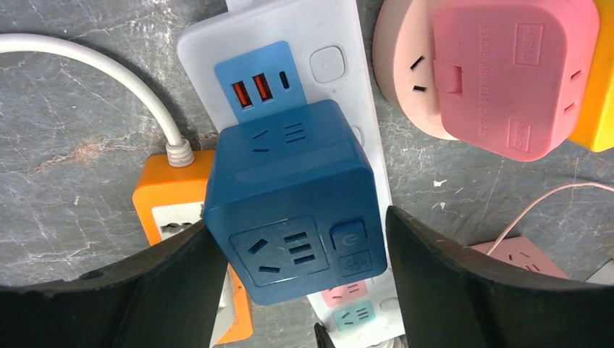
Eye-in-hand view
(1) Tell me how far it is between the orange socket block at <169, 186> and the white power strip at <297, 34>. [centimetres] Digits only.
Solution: 9.9
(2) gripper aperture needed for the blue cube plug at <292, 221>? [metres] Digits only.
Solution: 0.059
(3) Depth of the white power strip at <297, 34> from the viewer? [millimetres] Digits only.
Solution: 131
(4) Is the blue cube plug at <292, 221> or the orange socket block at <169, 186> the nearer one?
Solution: blue cube plug
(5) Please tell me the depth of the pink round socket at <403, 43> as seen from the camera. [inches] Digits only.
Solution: 5.7
